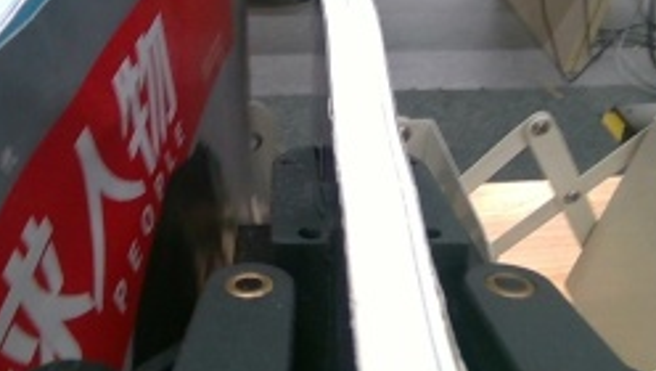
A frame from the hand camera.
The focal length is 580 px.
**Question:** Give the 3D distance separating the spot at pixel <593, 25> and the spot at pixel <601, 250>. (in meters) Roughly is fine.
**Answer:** 1.53 meters

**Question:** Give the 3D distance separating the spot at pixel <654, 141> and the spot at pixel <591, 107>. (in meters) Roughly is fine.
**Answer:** 1.50 meters

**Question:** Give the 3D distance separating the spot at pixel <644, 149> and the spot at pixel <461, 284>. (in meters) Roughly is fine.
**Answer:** 0.25 meters

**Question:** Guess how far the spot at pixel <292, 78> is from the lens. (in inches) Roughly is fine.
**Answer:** 66 inches

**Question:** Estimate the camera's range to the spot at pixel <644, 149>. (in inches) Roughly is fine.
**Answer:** 11 inches

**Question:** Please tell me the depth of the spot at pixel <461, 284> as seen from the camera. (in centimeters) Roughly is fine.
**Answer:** 8 centimeters

